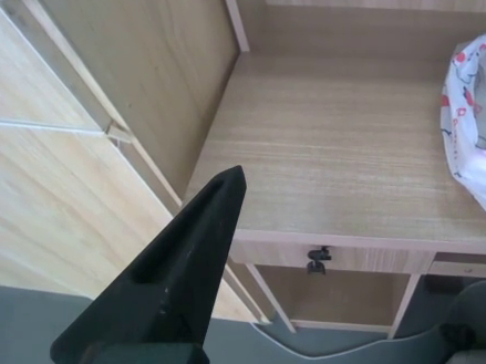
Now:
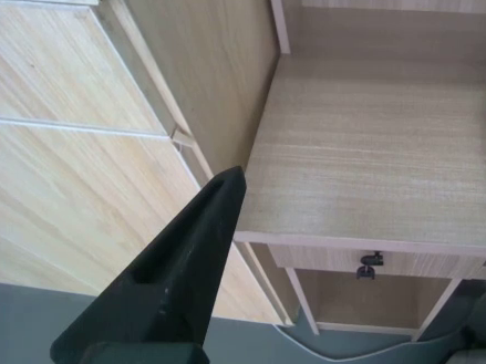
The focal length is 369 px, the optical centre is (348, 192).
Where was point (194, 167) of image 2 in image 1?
[137, 163]
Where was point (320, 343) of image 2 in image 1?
[297, 341]
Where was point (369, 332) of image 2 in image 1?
[345, 330]
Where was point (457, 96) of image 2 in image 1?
[412, 93]
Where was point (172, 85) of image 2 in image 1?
[102, 81]
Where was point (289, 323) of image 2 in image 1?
[266, 321]
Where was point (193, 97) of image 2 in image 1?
[130, 94]
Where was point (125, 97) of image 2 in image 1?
[52, 93]
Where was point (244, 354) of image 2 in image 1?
[220, 352]
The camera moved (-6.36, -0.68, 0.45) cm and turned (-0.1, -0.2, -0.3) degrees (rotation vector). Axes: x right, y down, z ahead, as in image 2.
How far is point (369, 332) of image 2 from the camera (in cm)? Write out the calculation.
Same point in image 1: (345, 330)
Lens distortion: small
Corrected for the turn = (345, 330) rotated by (0.1, 0.2, 0.3) degrees = (346, 329)
Shift in x = 346 - 369 = -23 px
Pixels from centre = 346 - 348 = -2 px
Depth = (focal length × move right - pixels from centre × move ahead) / shift = (369 × (-6.36) - (-2) × 0.45) / (-23) = (-2346.84 - (-0.9)) / (-23) = -2345.94 / (-23) = 102.0 cm
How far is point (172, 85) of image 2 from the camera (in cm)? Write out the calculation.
Same point in image 1: (102, 81)
Lens distortion: small
Corrected for the turn = (102, 81) rotated by (0.1, 0.2, 0.3) degrees = (104, 79)
Shift in x = 104 - 172 = -68 px
Pixels from centre = 104 - 348 = -244 px
Depth = (focal length × move right - pixels from centre × move ahead) / shift = (369 × (-6.36) - (-244) × 0.45) / (-68) = (-2346.84 - (-109.8)) / (-68) = -2237.04 / (-68) = 32.9 cm
